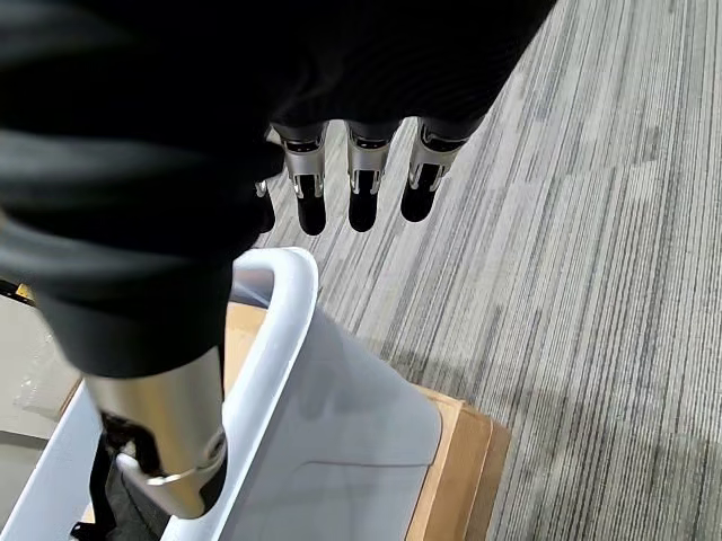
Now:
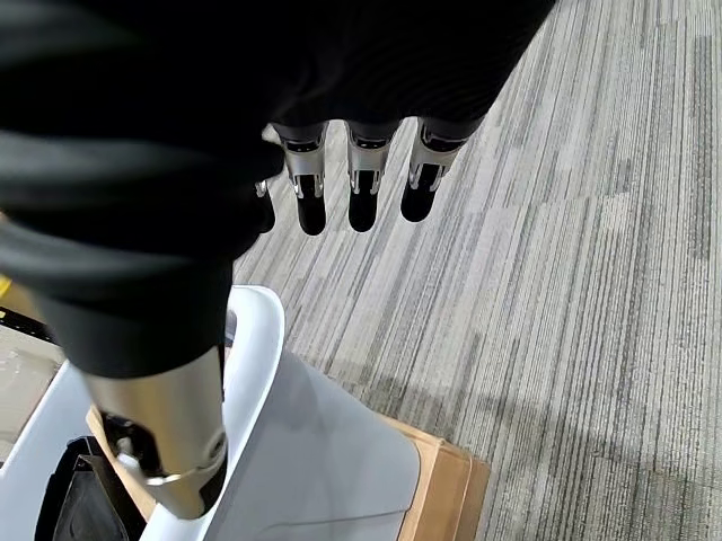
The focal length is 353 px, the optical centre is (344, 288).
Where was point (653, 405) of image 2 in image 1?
[677, 370]
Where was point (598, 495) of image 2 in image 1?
[619, 457]
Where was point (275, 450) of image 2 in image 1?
[310, 392]
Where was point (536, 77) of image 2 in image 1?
[560, 47]
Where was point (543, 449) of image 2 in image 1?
[563, 414]
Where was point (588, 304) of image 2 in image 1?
[612, 274]
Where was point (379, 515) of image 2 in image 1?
[404, 466]
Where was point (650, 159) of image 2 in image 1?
[679, 125]
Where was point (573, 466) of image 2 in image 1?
[594, 430]
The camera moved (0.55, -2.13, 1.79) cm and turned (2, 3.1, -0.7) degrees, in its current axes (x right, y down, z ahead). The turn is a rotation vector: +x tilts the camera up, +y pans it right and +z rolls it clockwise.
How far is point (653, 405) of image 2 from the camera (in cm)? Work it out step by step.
Same point in image 1: (677, 370)
Lens distortion: small
Without the rotation = (677, 370) rotated by (-2, -3.1, 0.7) degrees = (644, 383)
Parallax in y = 383 - 405 = -22 px
Pixels from centre = 383 - 288 = 95 px
Depth = (focal length * move down - pixels from centre * move ahead) / parallax = (353 * (-2.13) - 95 * 1.79) / (-22) = (-751.89 - 170.05) / (-22) = -921.94 / (-22) = 41.9 cm
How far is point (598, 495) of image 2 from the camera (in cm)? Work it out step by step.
Same point in image 1: (619, 457)
Lens distortion: small
Without the rotation = (619, 457) rotated by (-2, -3.1, 0.7) degrees = (592, 469)
Parallax in y = 469 - 495 = -26 px
Pixels from centre = 469 - 288 = 181 px
Depth = (focal length * move down - pixels from centre * move ahead) / parallax = (353 * (-2.13) - 181 * 1.79) / (-26) = (-751.89 - 323.99) / (-26) = -1075.88 / (-26) = 41.4 cm
